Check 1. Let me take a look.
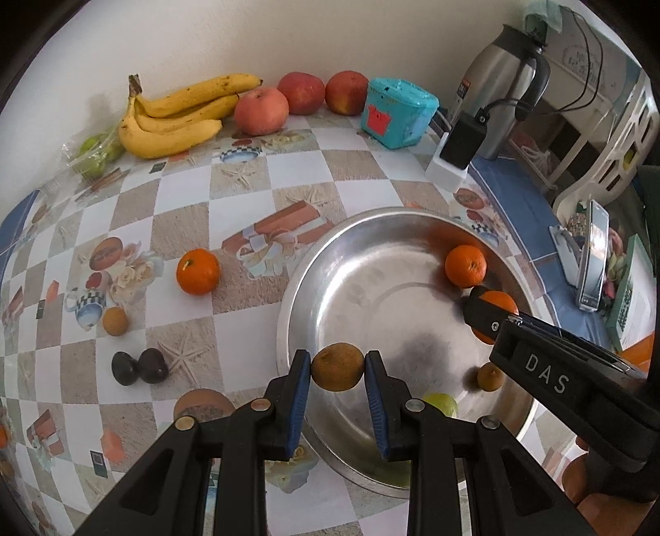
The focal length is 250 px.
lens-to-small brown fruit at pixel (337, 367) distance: 11.6 cm
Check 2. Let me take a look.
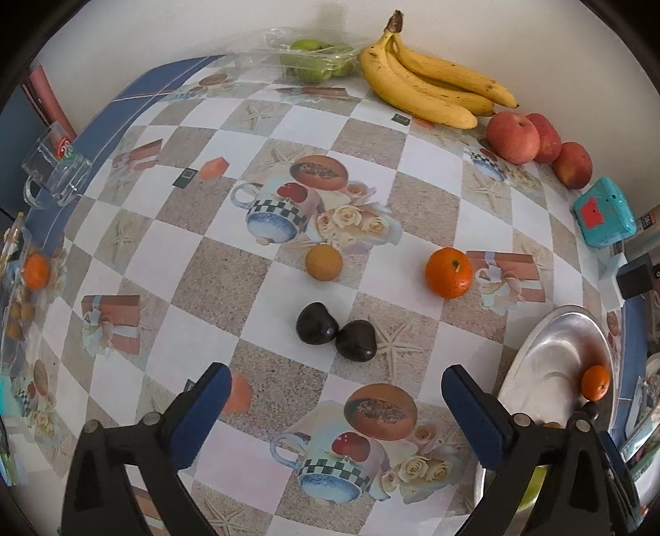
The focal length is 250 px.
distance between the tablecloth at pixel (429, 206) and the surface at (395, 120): 12.4 cm
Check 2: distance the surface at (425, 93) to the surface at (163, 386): 39.8 cm
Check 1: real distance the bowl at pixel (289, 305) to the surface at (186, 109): 34.7 cm
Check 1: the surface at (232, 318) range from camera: 18.5 cm
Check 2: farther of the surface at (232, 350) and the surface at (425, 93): the surface at (425, 93)
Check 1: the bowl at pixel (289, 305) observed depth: 16.2 cm
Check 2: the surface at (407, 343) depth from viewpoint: 17.3 cm
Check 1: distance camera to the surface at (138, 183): 22.6 cm
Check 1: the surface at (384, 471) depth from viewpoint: 13.4 cm
